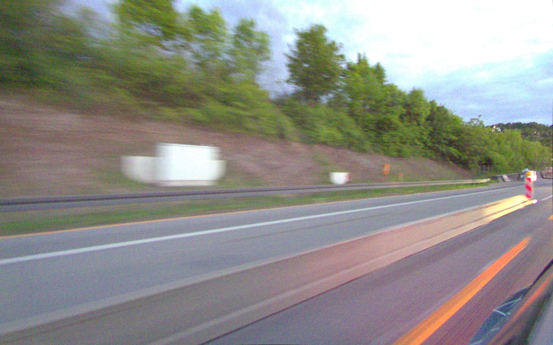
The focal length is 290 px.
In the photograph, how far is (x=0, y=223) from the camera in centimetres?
733

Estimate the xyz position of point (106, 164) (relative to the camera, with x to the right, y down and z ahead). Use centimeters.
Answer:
(-762, -20, 1310)

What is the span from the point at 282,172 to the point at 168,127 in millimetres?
7809

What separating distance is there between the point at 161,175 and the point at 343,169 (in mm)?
15291

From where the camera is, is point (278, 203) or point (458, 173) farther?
point (458, 173)

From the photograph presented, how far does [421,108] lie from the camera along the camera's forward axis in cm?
3739

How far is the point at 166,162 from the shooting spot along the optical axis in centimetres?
1300

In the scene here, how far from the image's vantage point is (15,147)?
11.8 m

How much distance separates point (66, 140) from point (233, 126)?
10.6 meters

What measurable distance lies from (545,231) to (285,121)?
18.4m

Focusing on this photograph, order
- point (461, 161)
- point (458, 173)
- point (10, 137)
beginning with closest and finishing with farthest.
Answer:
1. point (10, 137)
2. point (458, 173)
3. point (461, 161)

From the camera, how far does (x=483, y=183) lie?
1200 inches

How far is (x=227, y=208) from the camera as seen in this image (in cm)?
1036

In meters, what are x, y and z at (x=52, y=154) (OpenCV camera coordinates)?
(-9.37, -0.60, 12.19)

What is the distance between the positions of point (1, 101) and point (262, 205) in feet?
45.8

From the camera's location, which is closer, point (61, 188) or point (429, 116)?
point (61, 188)

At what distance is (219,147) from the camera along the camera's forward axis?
18.4m

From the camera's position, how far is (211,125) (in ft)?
66.3

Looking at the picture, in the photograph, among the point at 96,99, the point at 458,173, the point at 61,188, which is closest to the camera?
the point at 61,188

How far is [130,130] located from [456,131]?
47381 mm

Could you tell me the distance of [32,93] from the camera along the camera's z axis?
15516 mm

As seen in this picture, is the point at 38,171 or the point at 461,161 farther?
the point at 461,161

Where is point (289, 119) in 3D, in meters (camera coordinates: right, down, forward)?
(1.50, -4.25, 25.21)
